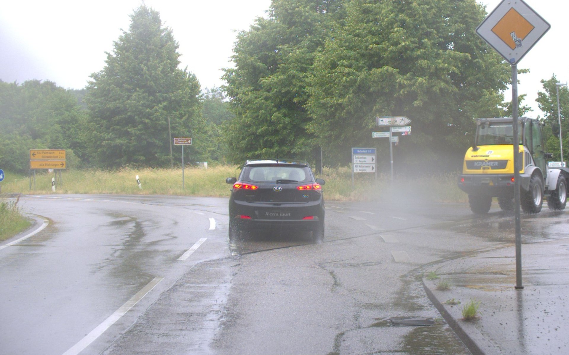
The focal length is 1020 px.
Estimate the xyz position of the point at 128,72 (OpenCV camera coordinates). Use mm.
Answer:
(-10096, -6601, 66494)

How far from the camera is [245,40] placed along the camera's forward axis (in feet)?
170

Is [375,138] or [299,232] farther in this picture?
[375,138]

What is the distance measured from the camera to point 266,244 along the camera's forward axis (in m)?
17.3

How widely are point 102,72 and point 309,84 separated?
81.2 ft

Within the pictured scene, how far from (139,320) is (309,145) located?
125 ft

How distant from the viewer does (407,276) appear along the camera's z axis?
1351cm

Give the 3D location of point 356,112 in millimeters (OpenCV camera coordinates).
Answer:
(2923, -2421, 40436)

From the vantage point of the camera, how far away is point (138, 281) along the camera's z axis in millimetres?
12699

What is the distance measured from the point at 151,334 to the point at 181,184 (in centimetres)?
3984

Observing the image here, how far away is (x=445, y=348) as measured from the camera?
333 inches

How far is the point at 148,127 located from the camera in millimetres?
65404

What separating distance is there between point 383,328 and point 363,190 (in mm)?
27680

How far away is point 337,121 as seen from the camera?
41960 mm

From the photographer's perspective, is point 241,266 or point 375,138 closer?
point 241,266

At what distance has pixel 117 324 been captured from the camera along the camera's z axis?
377 inches

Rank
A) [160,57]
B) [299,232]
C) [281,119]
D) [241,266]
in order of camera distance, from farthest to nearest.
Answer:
1. [160,57]
2. [281,119]
3. [299,232]
4. [241,266]

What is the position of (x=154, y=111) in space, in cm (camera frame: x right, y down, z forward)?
(-830, -402, 6574)

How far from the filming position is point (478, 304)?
9.04 metres

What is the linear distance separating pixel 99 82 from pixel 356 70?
1290 inches

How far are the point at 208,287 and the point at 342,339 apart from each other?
379 centimetres

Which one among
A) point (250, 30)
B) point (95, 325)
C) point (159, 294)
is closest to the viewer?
point (95, 325)

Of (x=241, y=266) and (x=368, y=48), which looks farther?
(x=368, y=48)
